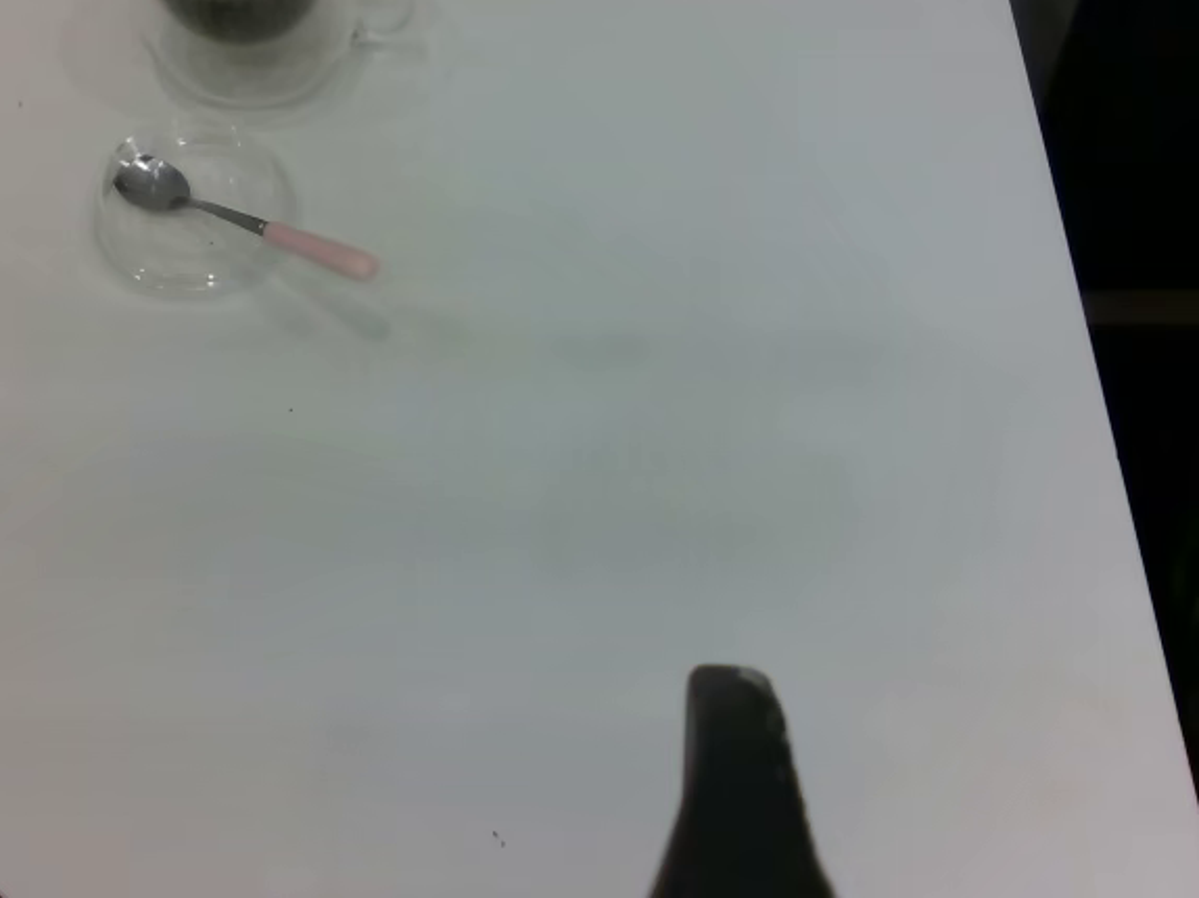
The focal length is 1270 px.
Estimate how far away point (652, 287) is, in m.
0.56
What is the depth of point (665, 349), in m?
0.54
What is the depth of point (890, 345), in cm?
54.7
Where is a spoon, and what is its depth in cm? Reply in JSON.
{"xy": [147, 182], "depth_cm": 56.6}
